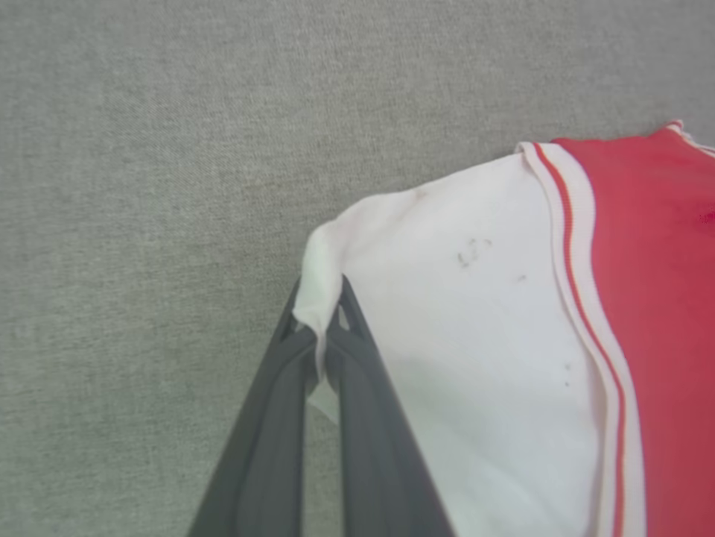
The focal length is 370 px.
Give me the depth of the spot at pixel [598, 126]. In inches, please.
roughly 6.8 inches
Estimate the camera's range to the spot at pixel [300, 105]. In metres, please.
roughly 0.153 metres
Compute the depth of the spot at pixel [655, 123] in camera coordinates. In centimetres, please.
roughly 17.9 centimetres
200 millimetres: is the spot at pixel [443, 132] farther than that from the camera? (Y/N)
N
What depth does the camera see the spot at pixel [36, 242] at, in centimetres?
roughly 13.0 centimetres
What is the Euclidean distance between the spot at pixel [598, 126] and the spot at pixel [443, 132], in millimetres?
roughly 77 millimetres
